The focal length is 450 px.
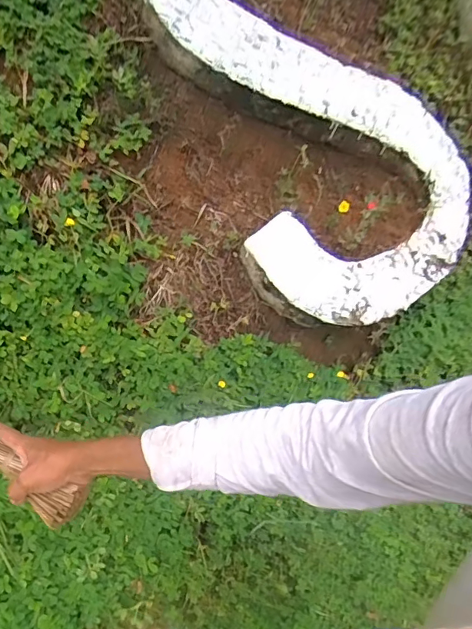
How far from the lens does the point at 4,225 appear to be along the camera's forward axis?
0.93 m

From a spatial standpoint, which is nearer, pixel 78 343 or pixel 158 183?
pixel 78 343

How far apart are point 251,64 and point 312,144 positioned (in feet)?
0.82

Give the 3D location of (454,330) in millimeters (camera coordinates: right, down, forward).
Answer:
(646, 102, 1668)

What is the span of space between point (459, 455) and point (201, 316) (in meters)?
0.91

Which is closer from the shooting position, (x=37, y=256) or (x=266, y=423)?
(x=266, y=423)

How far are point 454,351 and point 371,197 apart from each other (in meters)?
0.57

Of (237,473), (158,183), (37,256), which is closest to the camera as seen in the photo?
(237,473)

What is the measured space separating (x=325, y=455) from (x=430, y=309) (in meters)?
1.35

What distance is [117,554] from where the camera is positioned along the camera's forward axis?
0.98 m

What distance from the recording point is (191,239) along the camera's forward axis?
120.5cm

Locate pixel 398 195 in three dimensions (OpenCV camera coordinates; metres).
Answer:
(0.390, -0.267, 1.464)

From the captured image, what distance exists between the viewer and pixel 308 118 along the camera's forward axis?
1.33m

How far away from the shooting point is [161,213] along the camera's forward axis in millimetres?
1201

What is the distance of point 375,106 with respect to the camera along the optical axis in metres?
1.41

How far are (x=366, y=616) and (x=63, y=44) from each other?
1540 millimetres

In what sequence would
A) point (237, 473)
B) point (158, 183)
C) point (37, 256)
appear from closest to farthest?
point (237, 473) → point (37, 256) → point (158, 183)

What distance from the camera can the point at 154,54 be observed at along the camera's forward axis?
3.893ft

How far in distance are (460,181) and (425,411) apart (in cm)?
140.3

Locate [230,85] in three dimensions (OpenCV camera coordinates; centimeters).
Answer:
(-4.7, -48.7, 122.8)

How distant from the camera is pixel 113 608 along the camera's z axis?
0.93m

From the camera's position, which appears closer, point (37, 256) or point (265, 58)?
point (37, 256)

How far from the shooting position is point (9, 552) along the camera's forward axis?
0.82m
